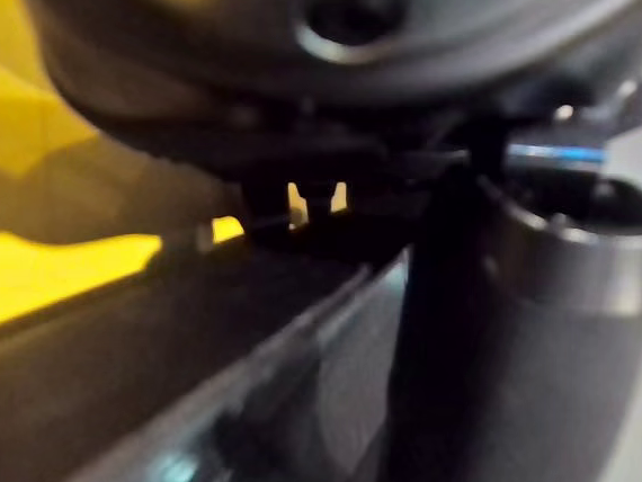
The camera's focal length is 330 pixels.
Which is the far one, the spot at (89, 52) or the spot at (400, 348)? The spot at (400, 348).
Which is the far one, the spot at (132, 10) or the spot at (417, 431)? The spot at (417, 431).
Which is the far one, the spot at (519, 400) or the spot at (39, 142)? The spot at (39, 142).
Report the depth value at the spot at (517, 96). ~4.8 cm.
